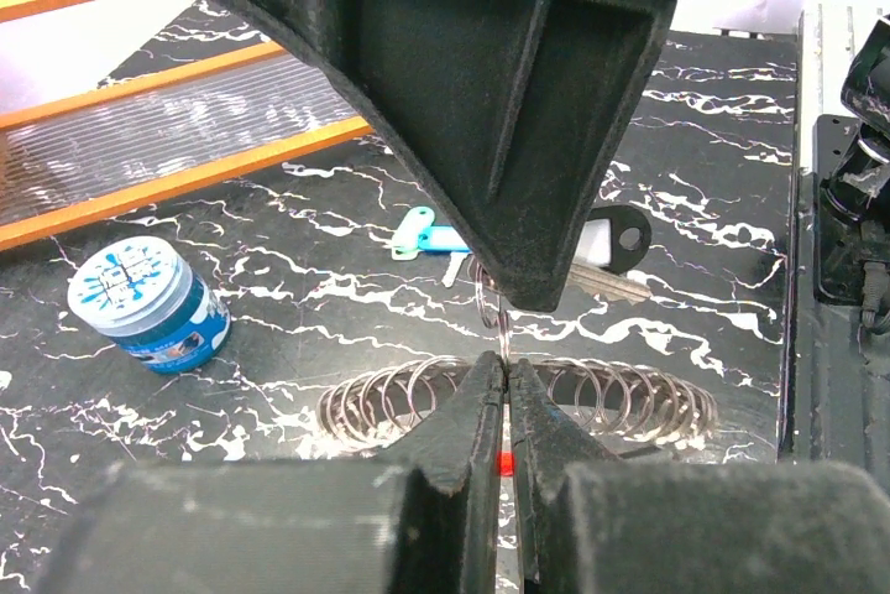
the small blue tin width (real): 0.06 metres
